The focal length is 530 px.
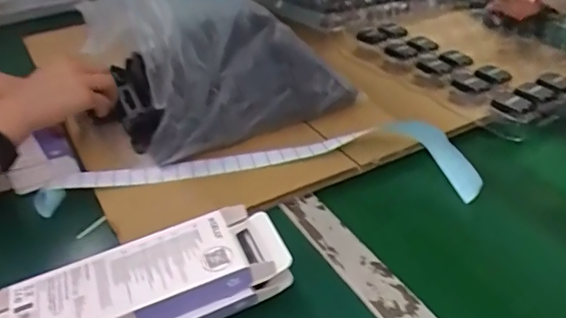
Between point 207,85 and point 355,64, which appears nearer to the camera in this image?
point 207,85

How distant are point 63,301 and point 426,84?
1.696 feet

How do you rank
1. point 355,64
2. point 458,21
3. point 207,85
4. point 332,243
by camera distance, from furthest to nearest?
point 458,21, point 355,64, point 207,85, point 332,243

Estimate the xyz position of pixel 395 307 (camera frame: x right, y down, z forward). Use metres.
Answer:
(0.093, 0.123, 0.440)

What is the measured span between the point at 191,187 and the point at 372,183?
0.20 metres

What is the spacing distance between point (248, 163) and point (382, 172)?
0.15 metres

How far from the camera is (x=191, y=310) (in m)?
0.39

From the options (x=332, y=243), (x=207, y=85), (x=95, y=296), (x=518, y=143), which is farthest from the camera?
(x=518, y=143)

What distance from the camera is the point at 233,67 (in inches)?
24.45

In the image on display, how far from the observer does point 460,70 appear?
0.72 meters

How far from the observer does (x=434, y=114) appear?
706 mm

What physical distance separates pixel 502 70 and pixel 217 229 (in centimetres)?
49.4

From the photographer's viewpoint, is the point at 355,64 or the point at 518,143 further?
the point at 355,64

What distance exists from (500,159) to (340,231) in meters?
0.27

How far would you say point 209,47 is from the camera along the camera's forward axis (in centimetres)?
59.6

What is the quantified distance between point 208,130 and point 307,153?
0.11 m

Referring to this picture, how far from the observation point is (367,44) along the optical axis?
32.47 inches

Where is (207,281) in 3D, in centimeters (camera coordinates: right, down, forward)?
(-5.4, 8.8, 38.1)

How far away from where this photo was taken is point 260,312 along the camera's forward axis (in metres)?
0.43

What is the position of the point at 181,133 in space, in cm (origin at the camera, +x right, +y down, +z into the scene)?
(-11.0, -2.8, 57.7)

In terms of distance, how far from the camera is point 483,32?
0.87 metres

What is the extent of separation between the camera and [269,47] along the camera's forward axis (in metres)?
0.66

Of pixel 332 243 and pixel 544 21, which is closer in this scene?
pixel 332 243
